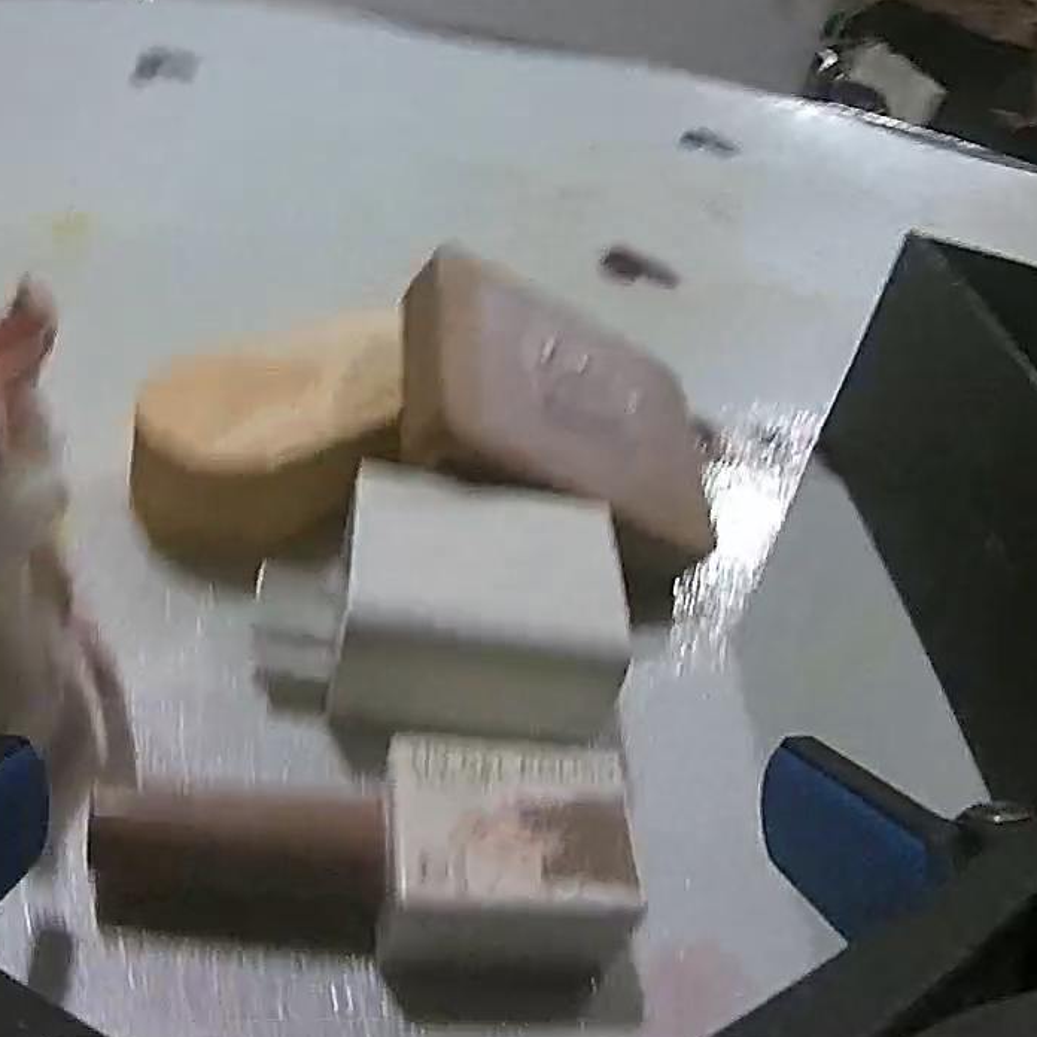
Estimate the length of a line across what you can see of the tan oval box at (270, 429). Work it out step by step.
True size ≈ 4.5 cm
Edge pixels: (248, 344), (302, 545)
Size in pixels = √((302 - 248)² + (545 - 344)²) = 208 px
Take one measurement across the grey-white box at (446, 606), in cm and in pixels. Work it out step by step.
True size ≈ 5.0 cm
Edge pixels: (345, 593), (628, 630)
Size in pixels = √((628 - 345)² + (630 - 593)²) = 285 px
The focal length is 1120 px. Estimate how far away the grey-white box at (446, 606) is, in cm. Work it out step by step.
Distance = focal length · true size / size in pixels = 1120 · 5.0 / 285 = 19.6 cm
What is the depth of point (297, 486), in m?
0.222
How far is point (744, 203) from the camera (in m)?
0.446
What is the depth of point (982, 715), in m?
0.218
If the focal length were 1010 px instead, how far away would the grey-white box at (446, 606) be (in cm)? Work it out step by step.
Distance = focal length · true size / size in pixels = 1010 · 5.0 / 285 = 17.7 cm
